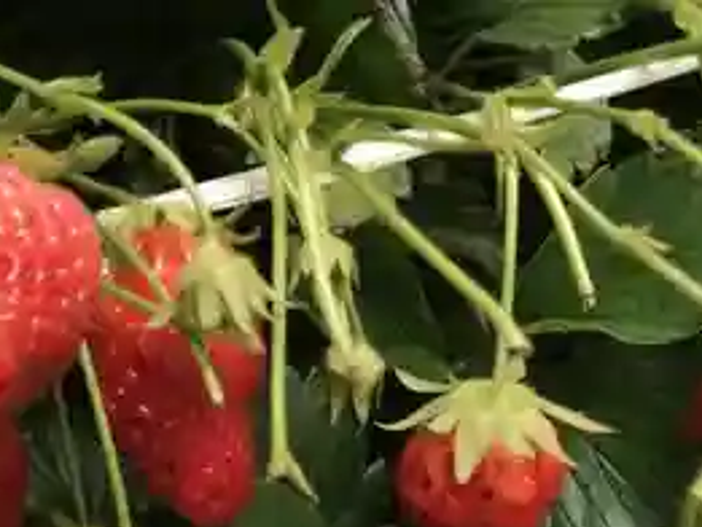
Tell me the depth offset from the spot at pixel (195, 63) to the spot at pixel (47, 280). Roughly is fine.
-13 centimetres.
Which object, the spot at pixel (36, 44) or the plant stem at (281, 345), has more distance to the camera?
The spot at pixel (36, 44).
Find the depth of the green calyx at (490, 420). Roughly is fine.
48 centimetres.
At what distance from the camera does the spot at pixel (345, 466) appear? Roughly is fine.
55 centimetres.
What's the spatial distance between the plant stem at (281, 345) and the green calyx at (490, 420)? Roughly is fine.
5 centimetres.
